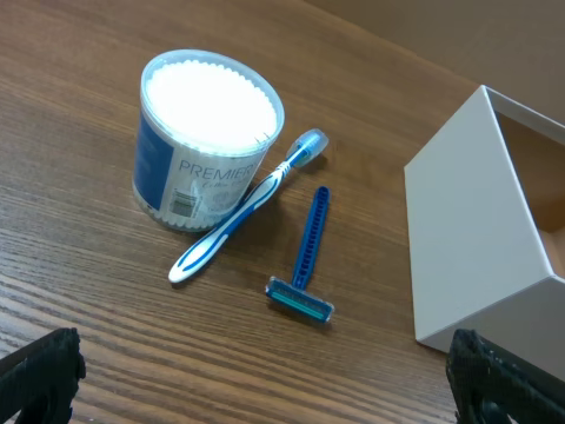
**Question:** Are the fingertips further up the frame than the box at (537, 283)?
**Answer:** No.

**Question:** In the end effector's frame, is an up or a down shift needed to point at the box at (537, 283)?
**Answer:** Down.

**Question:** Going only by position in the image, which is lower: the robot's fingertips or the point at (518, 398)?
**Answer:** The point at (518, 398).

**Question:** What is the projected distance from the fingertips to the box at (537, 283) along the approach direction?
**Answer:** 8.5 cm.

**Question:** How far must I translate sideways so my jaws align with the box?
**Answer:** 13.7 cm right.

